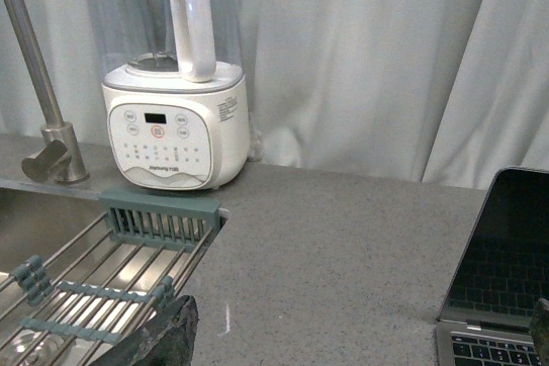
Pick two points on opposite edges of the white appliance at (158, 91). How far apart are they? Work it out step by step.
Physical size ~ 20.1 cm
Opposite edges: (106, 98), (244, 81)
Apparent size = sqrt((244 - 106)**2 + (98 - 81)**2) = 139 px
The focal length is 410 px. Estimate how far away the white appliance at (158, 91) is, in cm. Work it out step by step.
Distance from the camera = focal length * physical size / apparent size = 410 * 20.1 / 139 = 59.3 cm
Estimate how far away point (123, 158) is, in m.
0.60
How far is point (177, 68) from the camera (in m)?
0.60
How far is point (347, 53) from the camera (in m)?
0.65
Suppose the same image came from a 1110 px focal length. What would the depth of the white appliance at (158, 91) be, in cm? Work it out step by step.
Distance from the camera = focal length * physical size / apparent size = 1110 * 20.1 / 139 = 160.5 cm
